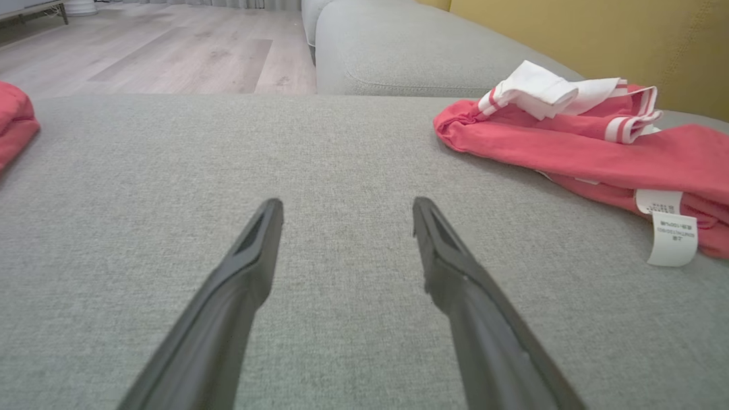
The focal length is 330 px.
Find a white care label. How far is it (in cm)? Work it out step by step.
Position in the image: (674, 249)
Endpoints: (670, 265), (676, 215)
Span in the image = √((676 − 670)² + (265 − 215)²) = 50 px
True span ≈ 3.1 cm
Depth = focal length × true span ÷ span in the image = 330 × 3.1 ÷ 50 = 20.5 cm
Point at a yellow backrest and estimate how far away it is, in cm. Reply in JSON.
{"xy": [640, 1], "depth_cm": 62.5}
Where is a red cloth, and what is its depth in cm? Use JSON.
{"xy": [686, 159], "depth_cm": 22.1}
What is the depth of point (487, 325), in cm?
6.5
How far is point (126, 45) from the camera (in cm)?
186.5
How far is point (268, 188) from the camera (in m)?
0.227
